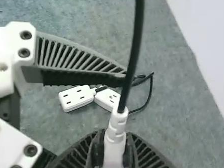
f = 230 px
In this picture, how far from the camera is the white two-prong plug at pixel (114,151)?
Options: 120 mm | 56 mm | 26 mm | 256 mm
120 mm
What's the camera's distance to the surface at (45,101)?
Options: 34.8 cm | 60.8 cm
34.8 cm
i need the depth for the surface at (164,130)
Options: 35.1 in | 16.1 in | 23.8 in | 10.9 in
16.1 in
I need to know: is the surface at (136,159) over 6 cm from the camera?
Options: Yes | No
Yes
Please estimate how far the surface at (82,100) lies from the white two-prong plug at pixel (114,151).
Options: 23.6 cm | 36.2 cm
23.6 cm
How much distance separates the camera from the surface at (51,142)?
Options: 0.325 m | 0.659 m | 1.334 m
0.325 m
